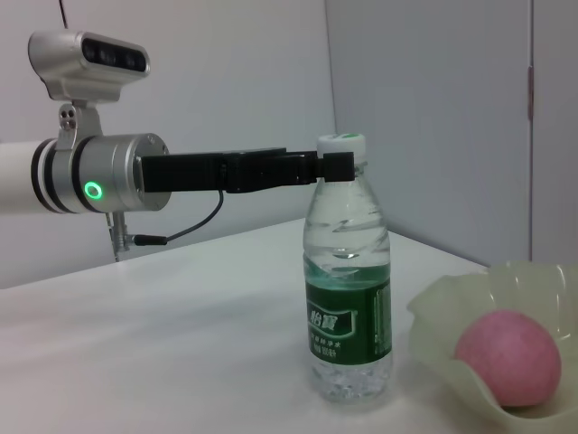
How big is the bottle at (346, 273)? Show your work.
True span: about 17.9 cm
Edges: (344, 134), (349, 401)
Span in pixels = sqrt((349 - 344)^2 + (401 - 134)^2) = 267 px
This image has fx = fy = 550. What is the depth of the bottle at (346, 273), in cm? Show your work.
Distance from the camera = focal length * true span / span in pixels = 550 * 17.9 / 267 = 36.9 cm
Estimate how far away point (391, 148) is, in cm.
74.1
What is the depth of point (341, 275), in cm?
34.7
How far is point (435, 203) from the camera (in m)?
0.67
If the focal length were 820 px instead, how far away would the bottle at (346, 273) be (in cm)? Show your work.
Distance from the camera = focal length * true span / span in pixels = 820 * 17.9 / 267 = 55.0 cm
